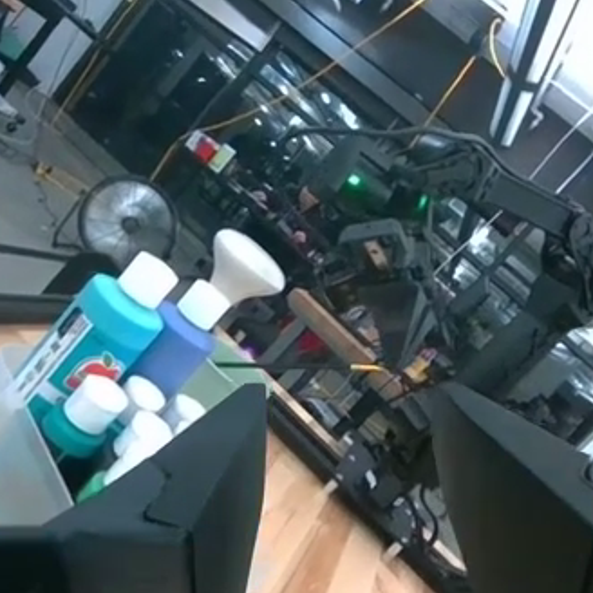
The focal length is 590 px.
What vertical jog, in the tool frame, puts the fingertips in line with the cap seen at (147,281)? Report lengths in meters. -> down: 0.045 meters
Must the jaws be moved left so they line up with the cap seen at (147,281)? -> yep
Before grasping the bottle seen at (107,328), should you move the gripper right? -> nope
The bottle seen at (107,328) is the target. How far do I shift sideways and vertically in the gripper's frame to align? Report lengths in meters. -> left: 0.120 meters / down: 0.067 meters
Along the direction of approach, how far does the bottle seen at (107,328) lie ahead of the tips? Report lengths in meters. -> 0.203 meters
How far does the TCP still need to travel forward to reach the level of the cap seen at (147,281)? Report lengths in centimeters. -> 22.2 centimeters
